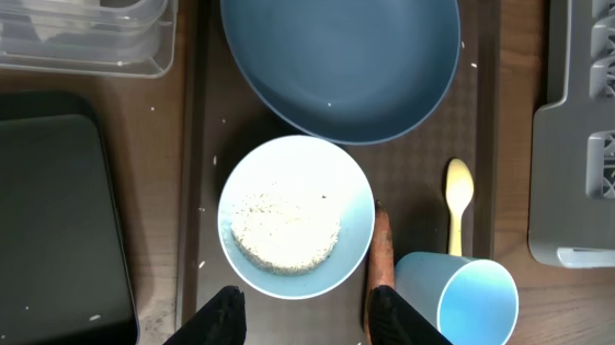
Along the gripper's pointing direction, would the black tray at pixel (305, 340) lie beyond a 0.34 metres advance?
no
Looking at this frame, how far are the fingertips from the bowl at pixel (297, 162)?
approx. 0.200 metres
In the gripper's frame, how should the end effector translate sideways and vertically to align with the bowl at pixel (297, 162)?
left 0.005 metres and down 0.044 metres
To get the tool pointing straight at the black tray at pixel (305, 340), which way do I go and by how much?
right 0.001 metres and down 0.191 metres
